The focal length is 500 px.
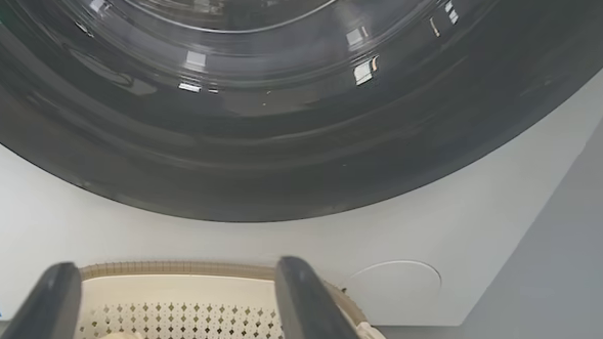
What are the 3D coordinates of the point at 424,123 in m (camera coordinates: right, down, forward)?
(0.077, -0.030, 0.363)

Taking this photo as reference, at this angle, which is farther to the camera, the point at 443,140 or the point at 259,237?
the point at 259,237

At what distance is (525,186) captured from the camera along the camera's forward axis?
474 millimetres

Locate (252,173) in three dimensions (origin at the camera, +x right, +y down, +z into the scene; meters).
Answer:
(-0.036, 0.003, 0.364)

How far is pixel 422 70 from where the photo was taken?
35.4 cm

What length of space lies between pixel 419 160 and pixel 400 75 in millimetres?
60

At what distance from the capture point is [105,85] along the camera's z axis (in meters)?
0.319

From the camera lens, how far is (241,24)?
36.5cm

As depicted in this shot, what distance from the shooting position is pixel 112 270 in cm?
42.8

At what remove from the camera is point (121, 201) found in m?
0.360

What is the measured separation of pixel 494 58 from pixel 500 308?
408mm

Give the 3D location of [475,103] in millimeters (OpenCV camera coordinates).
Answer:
(107, -41, 356)

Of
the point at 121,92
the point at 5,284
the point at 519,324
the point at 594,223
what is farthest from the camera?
the point at 594,223

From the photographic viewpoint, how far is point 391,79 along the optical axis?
1.179 feet

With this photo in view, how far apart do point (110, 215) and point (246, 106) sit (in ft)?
0.525

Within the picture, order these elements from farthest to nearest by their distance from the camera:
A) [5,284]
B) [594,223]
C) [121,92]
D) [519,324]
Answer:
[594,223] → [519,324] → [5,284] → [121,92]

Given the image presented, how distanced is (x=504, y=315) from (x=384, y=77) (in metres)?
0.412

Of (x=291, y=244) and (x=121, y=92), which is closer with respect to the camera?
(x=121, y=92)

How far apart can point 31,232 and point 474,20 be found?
372 mm

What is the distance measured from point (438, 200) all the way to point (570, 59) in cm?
16.3

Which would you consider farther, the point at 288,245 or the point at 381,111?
the point at 288,245

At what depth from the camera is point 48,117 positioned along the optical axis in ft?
1.020

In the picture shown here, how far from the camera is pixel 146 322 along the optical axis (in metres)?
0.465
